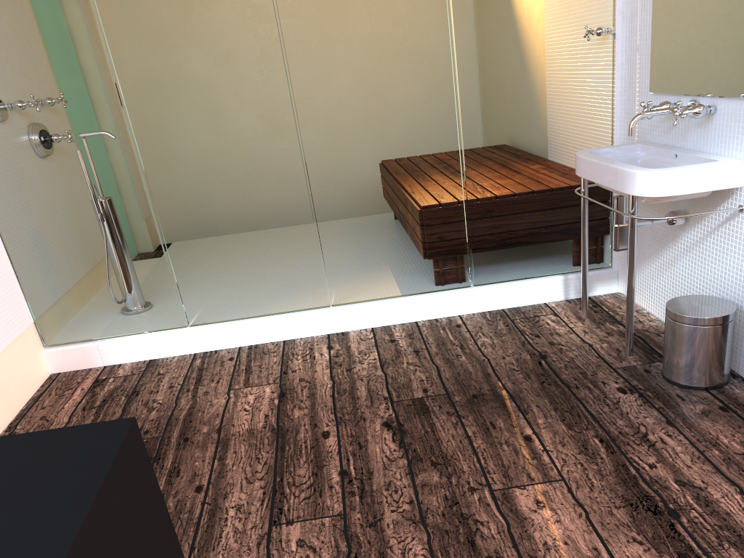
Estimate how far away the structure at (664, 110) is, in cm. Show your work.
Endpoints: (628, 125), (714, 105)
True span ≈ 30.8 cm
Apparent span = √((714 − 628)² + (125 − 105)²) = 88 px
Focal length ≈ 640 px
Depth = focal length × true span / apparent span = 640 × 30.8 / 88 = 224.0 cm
